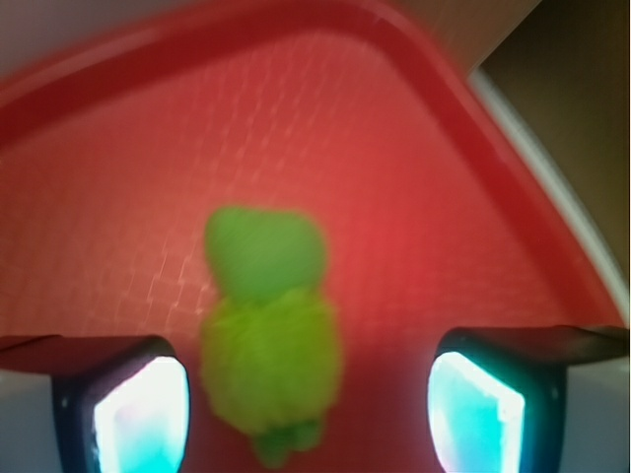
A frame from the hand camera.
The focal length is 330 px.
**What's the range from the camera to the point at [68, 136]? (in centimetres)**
12.2 cm.

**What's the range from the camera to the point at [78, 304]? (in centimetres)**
11.0 cm.

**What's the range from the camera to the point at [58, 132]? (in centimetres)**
12.2 cm.

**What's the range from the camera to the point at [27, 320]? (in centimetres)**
10.5 cm.

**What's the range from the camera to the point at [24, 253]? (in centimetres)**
10.9 cm.

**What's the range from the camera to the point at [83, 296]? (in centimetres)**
11.1 cm.

